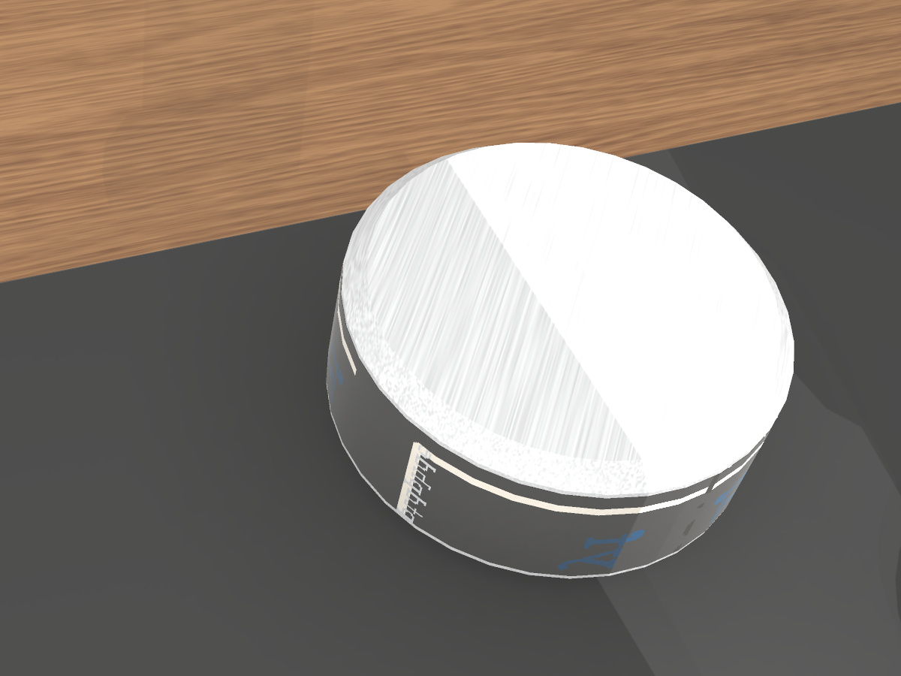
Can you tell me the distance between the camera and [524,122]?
1719 mm

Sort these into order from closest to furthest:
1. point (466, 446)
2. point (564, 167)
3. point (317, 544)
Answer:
1. point (466, 446)
2. point (317, 544)
3. point (564, 167)

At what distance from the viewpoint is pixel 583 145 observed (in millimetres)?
1710

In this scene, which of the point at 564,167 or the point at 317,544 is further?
the point at 564,167

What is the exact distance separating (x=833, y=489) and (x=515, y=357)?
80 millimetres

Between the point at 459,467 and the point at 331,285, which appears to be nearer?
the point at 459,467

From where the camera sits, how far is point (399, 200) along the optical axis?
0.27 meters

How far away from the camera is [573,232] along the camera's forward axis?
269mm

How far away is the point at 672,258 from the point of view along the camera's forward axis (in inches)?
10.58

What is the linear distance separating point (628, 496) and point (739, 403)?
0.091ft

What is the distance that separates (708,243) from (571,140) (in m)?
1.46

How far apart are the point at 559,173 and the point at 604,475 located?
0.07m

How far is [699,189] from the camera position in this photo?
1.103 feet

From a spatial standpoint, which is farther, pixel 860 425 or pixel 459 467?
pixel 860 425

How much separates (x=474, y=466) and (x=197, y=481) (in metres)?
0.06

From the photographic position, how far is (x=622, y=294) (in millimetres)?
260

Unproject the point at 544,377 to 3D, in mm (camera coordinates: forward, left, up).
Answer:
(244, -16, -7)

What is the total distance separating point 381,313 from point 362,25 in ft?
5.21

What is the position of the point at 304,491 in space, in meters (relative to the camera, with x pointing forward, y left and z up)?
(0.263, 0.027, -0.028)

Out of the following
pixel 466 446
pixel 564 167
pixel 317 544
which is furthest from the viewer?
pixel 564 167

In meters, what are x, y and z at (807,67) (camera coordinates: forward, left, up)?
(1.887, -0.473, 0.357)

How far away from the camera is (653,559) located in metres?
0.26

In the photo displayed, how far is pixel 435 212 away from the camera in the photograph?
0.872 ft
